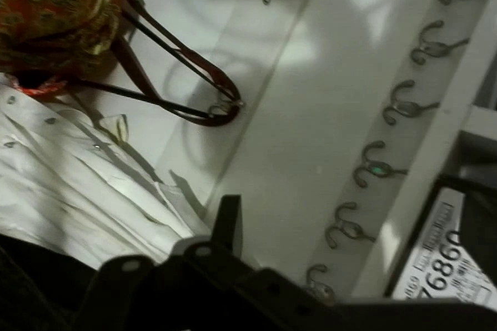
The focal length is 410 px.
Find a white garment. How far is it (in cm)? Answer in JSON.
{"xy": [69, 197], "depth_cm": 65.1}
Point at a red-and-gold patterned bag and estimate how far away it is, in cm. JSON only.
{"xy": [18, 16], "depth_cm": 64.3}
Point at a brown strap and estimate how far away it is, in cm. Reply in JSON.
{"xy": [185, 55], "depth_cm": 79.5}
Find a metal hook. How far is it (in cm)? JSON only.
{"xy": [432, 48], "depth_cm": 61.8}
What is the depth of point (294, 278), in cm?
61.1
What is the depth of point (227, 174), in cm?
69.3
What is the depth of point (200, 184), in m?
0.699
